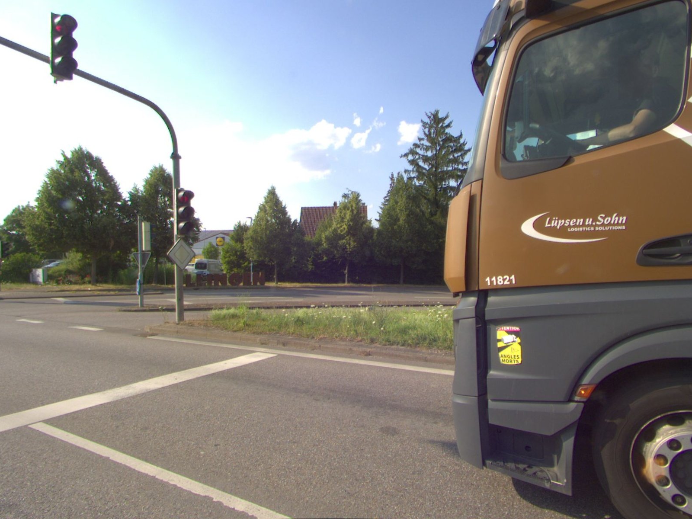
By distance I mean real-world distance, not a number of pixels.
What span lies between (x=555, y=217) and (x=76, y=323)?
1295 cm

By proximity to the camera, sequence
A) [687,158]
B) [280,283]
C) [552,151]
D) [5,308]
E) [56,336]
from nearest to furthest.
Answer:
1. [687,158]
2. [552,151]
3. [56,336]
4. [5,308]
5. [280,283]

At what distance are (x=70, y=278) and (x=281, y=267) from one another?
60.7 feet

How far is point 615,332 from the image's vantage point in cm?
233

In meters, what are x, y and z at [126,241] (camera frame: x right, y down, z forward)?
(-15.84, -1.23, 30.10)

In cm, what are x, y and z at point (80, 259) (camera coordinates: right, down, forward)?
(-2062, 1, 3222)

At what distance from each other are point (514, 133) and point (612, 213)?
78 centimetres

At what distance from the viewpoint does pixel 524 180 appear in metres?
2.64

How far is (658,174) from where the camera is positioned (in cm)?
228

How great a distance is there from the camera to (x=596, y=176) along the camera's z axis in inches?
95.8

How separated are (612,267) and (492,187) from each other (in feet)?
2.61

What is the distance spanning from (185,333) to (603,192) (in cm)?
907

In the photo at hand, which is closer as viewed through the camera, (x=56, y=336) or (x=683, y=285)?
(x=683, y=285)

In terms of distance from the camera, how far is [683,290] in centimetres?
224

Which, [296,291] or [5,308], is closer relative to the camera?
[5,308]

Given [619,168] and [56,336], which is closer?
[619,168]

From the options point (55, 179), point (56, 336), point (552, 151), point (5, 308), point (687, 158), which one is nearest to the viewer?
point (687, 158)

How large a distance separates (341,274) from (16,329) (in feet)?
109

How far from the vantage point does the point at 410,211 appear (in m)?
39.4

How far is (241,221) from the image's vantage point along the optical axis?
44.5 m

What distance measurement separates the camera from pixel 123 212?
103 feet

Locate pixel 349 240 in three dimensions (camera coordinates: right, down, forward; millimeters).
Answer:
(235, -1695, 39750)

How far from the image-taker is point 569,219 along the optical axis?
266 centimetres
